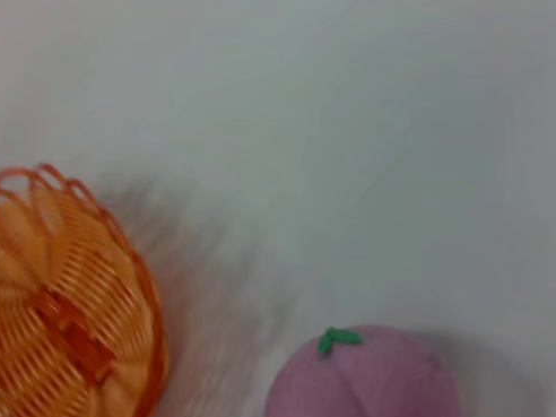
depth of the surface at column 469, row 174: 281 mm
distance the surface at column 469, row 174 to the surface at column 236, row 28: 176 mm
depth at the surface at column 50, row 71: 463 mm
